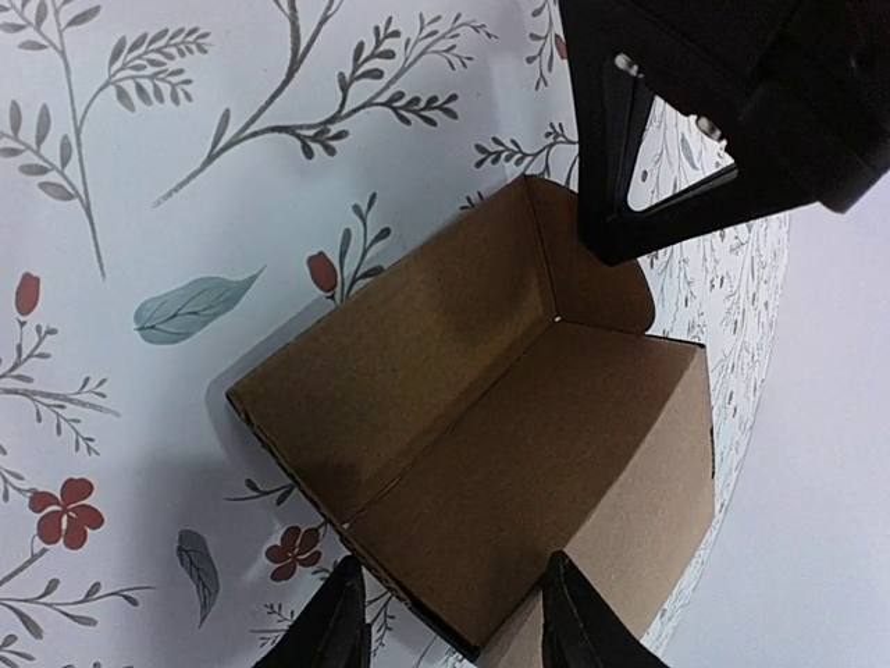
how much do i slide the jaws over and up or down so they're lined up on the box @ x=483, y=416
Use inches.

0.4 in right and 0.2 in up

Tool tip moves 0.9 in along its heading. Still short of the box afterwards?
1) No
2) Yes

2

